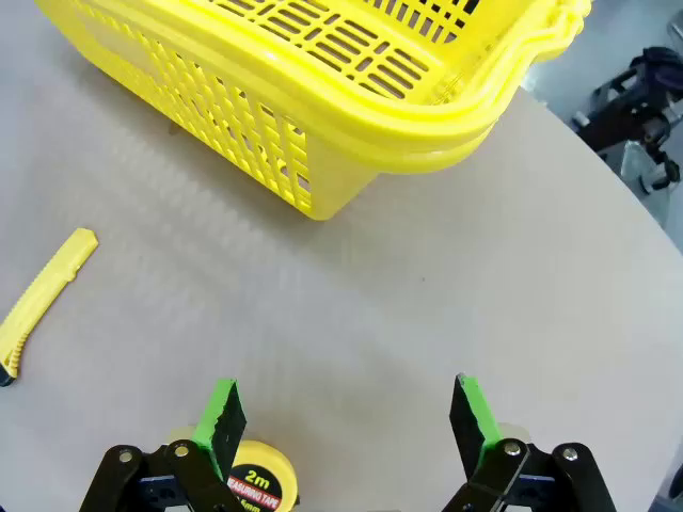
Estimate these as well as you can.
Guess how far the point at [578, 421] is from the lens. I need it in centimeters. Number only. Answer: 26.4
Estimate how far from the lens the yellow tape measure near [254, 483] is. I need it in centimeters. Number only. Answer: 20.7
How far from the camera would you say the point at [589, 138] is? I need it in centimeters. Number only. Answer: 138.6
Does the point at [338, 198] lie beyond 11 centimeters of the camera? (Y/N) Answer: Y
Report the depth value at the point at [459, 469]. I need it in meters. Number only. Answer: 0.245
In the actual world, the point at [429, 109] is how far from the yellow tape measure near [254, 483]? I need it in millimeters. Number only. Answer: 224
